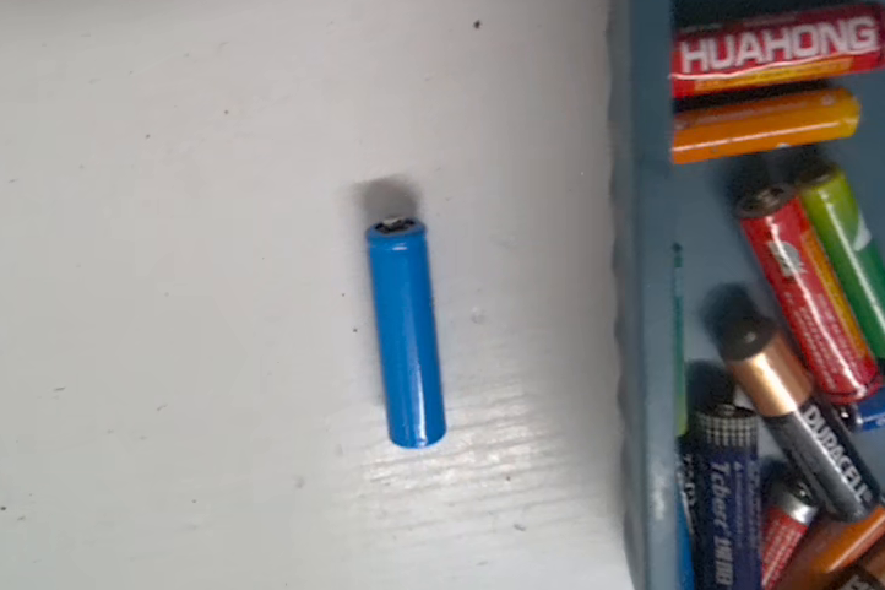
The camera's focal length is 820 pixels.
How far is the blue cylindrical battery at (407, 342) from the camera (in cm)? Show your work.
Real size ≈ 5.0 cm
Edge pixels: (393, 218), (419, 447)
Size in the image = √((419 - 393)² + (447 - 218)²) = 230 px
Distance = focal length × real size / size in the image = 820 × 5.0 / 230 = 17.8 cm
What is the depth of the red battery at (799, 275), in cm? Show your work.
Real size ≈ 5.0 cm
Edge pixels: (760, 190), (857, 400)
Size in the image = √((857 - 760)² + (400 - 190)²) = 231 px
Distance = focal length × real size / size in the image = 820 × 5.0 / 231 = 17.7 cm
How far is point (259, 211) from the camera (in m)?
0.187
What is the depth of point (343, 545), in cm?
20.8
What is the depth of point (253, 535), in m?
0.207
